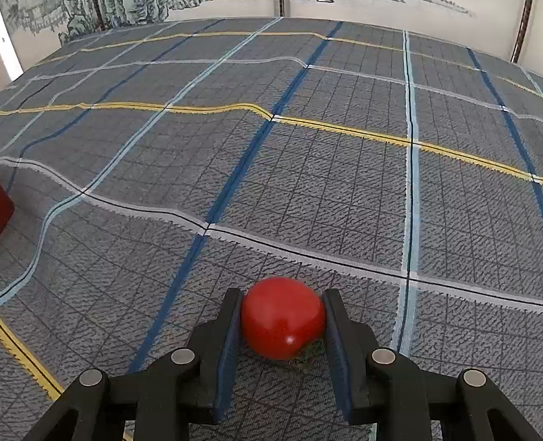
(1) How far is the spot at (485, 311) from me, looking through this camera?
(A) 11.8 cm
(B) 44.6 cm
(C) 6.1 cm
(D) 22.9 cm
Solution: A
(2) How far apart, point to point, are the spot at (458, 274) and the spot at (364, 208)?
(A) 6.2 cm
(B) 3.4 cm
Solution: A
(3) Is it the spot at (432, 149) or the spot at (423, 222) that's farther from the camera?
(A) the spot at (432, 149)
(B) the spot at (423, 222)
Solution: A
